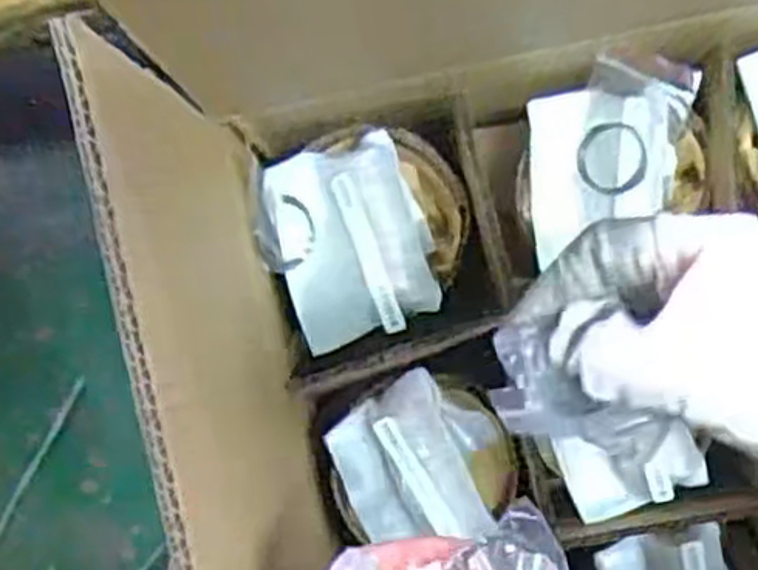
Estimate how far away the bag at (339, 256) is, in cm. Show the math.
Edges: (313, 151), (389, 333)
Physical span ≈ 9.7 cm
Span in the image = √((389 - 313)² + (333 - 151)²) = 197 px
Focal length ≈ 1020 px
Depth = focal length × physical span / span in the image = 1020 × 9.7 / 197 = 50.2 cm
